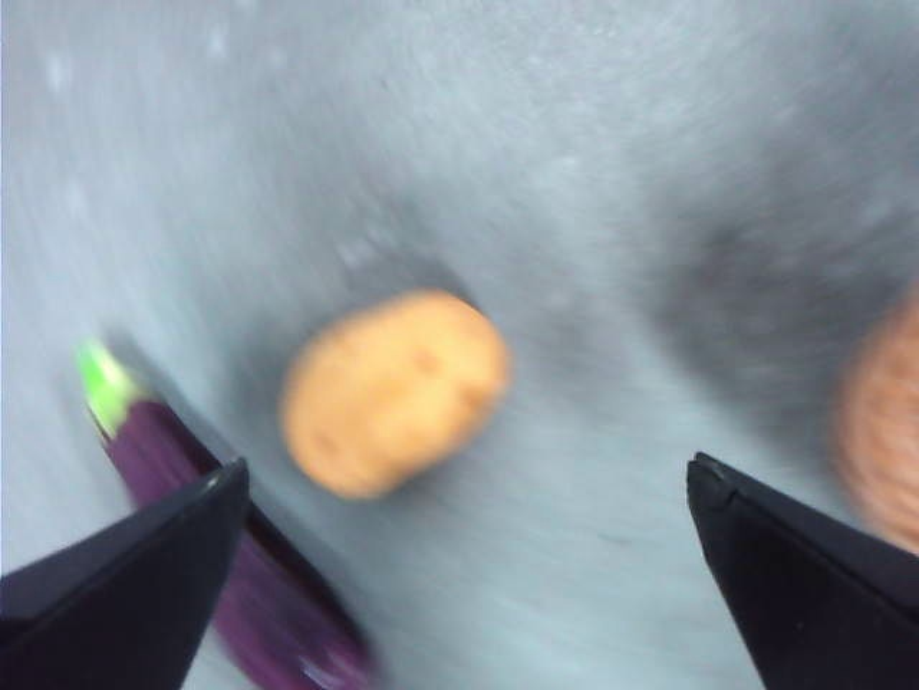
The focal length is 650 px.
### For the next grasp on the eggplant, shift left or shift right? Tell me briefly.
Left, as far as I can tell.

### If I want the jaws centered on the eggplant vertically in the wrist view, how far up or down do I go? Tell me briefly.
Approximately 3.9 inches down.

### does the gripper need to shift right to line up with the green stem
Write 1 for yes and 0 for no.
0

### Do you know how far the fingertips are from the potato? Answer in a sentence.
The potato is 4.4 inches away.

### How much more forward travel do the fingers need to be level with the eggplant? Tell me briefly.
3.0 inches in the pointing direction.

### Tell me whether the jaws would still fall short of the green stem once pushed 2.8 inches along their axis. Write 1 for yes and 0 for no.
1

